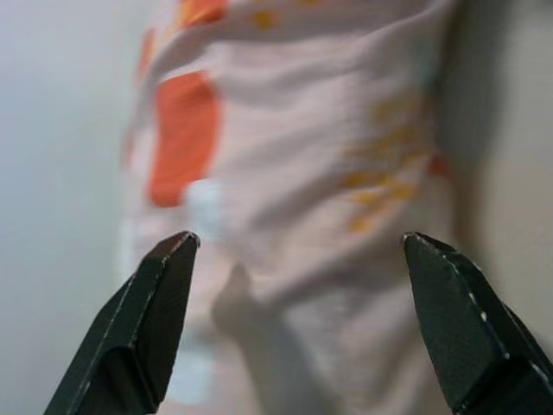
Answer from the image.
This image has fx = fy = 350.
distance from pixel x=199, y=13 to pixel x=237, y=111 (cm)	5.2
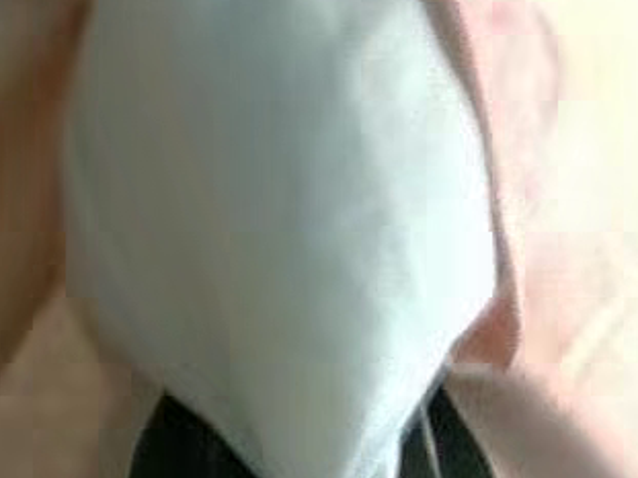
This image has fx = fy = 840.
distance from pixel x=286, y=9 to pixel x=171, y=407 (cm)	3.7
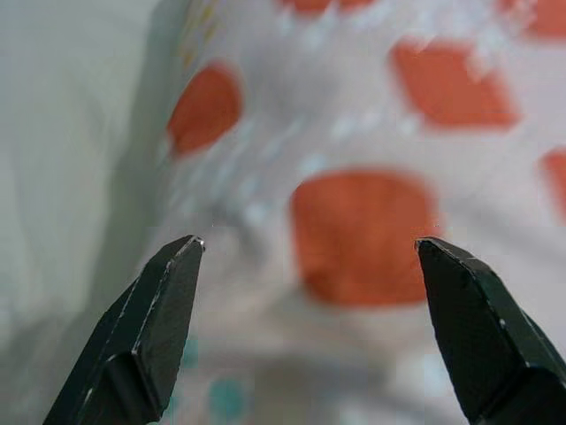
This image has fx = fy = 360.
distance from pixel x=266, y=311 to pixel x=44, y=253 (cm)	18.7
